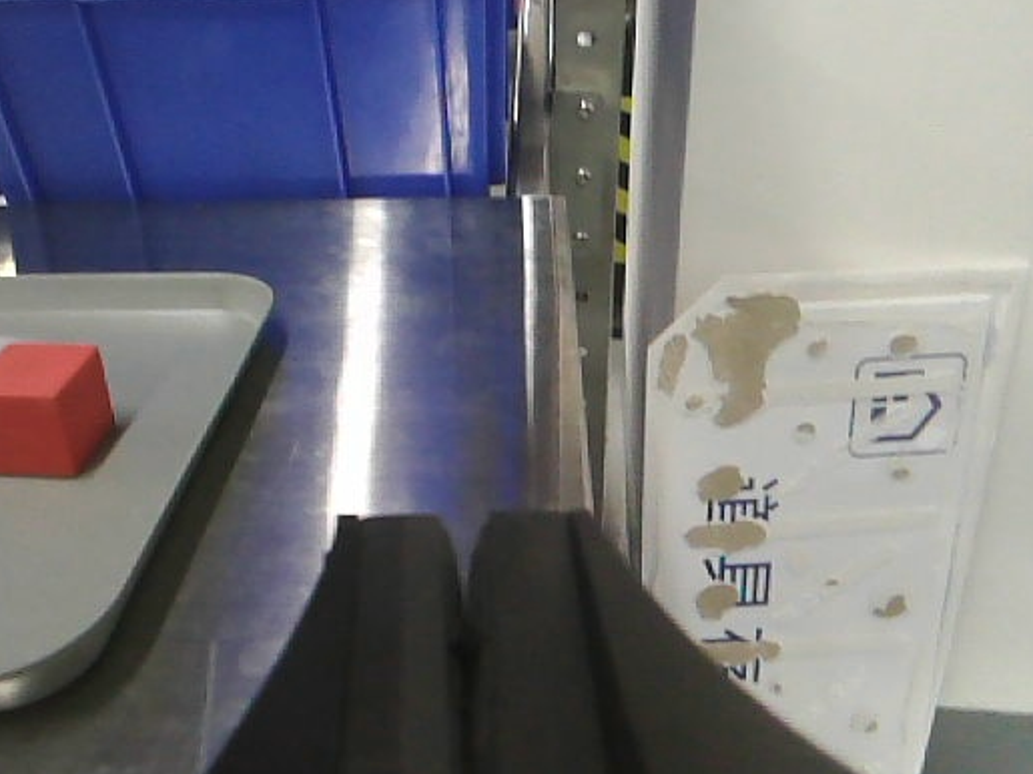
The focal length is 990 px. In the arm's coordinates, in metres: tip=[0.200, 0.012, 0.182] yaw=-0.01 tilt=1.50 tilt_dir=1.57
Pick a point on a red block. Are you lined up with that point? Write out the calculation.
Red block: at (39, 408)
Going straight down, the gripper lands at: (464, 552)
Gap right in the picture ≈ -0.152 m
Gap up in the picture ≈ 0.199 m
Picture right, in the arm's axes = (cos(yaw), sin(yaw)) = (cos(-0.01), sin(-0.01)) = (1.000, -0.010)
Picture up, in the arm's axes = (-sin(yaw), cos(yaw)) = (0.010, 1.000)
Move = gap right × picture right + gap up × picture up = -0.152 × (1.000, -0.010) + 0.199 × (0.010, 1.000) = (-0.150, 0.201) m
Goal = tip + move = (0.200, 0.012) + (-0.150, 0.201) = (0.050, 0.213) m
Distance to move = √((-0.150)² + 0.201²) = 0.251 m
Lined up (within 0.02 m)? 0.251 ≥ 0.02, so no
